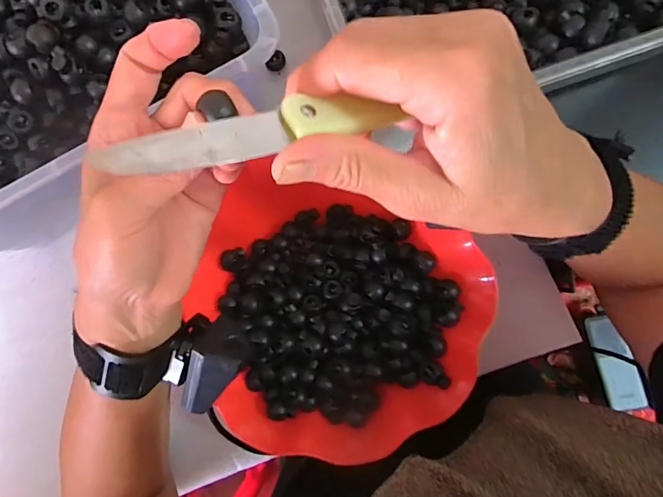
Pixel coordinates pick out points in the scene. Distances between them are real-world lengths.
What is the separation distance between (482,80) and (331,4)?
5.08 inches

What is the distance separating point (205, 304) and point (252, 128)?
0.204 meters

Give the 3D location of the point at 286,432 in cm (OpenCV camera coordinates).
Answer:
(-3.3, 13.6, 32.8)

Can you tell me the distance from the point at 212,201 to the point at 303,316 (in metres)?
0.136

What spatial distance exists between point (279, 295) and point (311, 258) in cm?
4.0

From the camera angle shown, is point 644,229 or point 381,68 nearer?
point 381,68

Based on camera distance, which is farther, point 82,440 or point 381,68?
point 82,440

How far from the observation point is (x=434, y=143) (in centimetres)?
16.8

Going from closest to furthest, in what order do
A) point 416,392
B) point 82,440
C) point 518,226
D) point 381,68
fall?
point 381,68 → point 518,226 → point 82,440 → point 416,392

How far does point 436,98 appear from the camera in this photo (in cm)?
15.5

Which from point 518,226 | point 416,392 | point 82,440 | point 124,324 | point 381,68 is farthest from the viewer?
point 416,392

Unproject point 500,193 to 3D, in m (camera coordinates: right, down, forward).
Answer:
(0.063, -0.021, 0.176)

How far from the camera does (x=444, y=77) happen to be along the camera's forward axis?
0.151m

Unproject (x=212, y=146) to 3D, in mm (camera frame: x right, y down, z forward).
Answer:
(-43, -36, 156)

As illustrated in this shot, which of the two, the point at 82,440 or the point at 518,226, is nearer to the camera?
the point at 518,226

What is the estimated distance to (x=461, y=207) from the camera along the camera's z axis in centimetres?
17.8

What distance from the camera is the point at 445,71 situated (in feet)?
0.493

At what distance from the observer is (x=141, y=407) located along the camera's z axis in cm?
27.2

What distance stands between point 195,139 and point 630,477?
0.269 meters

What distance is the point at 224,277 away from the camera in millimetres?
355

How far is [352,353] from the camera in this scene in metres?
0.341

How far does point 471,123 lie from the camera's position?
0.513 feet

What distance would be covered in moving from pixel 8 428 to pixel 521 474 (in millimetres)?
429
